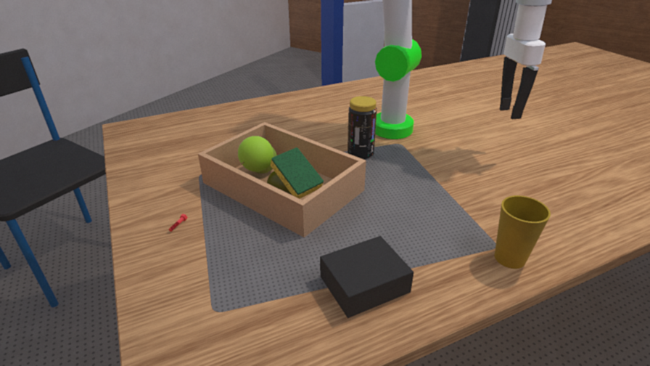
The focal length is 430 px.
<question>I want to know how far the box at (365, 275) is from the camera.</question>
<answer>Looks like 65.4 centimetres.</answer>
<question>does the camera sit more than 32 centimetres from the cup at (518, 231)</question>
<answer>yes</answer>
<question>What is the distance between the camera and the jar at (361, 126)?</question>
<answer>It's roughly 98.5 centimetres from the lens.</answer>
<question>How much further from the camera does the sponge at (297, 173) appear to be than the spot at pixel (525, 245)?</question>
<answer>Approximately 14.2 centimetres.</answer>
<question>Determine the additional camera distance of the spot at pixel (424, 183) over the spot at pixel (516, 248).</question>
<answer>The spot at pixel (424, 183) sits 25.1 centimetres further back.</answer>
